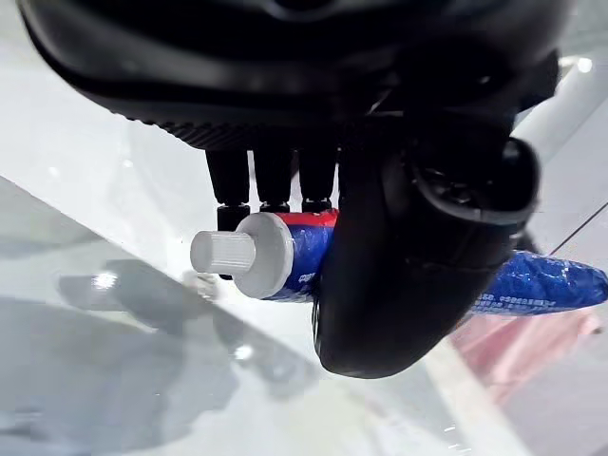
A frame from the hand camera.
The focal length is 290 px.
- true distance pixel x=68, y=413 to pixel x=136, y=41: 84 mm.
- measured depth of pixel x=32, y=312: 80 mm.
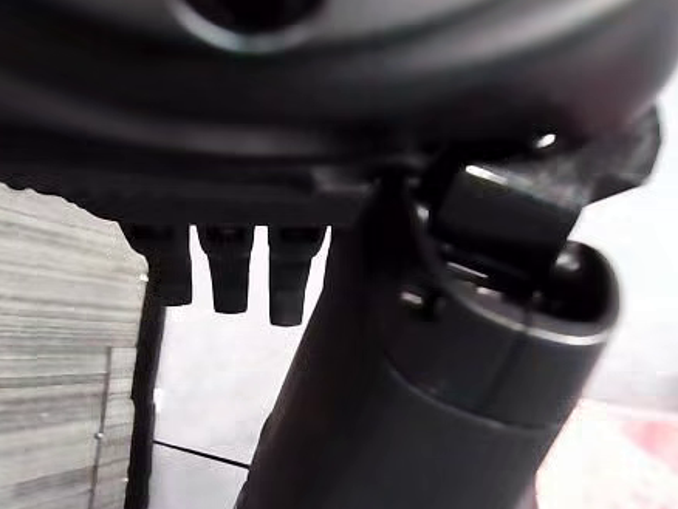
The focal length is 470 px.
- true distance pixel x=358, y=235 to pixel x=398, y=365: 20 mm.
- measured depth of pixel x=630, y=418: 461 mm.
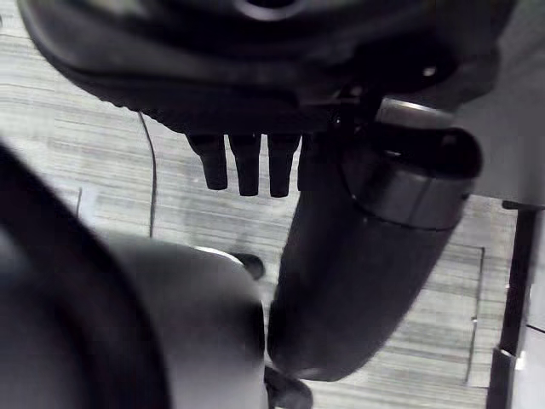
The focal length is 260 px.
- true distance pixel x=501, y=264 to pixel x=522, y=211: 136 mm.
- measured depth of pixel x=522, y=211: 609 mm.
